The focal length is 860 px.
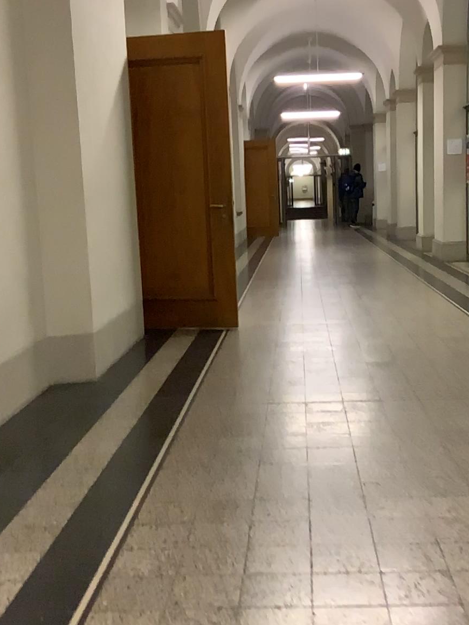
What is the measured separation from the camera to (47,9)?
4.99 metres

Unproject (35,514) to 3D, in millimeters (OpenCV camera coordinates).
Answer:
(-699, 713, 3079)

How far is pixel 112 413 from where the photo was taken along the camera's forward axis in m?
4.38

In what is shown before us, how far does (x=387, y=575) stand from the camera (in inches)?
97.3

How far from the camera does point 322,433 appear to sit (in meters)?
3.88

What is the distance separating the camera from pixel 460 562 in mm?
2515

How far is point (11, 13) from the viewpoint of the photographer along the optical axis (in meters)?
4.92

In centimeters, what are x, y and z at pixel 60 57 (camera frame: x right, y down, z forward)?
(-101, -148, 501)

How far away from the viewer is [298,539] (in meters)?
2.76

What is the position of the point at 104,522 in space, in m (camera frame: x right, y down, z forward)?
(-0.44, 0.72, 2.97)

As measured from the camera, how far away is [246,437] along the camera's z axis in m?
3.86

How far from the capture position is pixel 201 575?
8.34ft
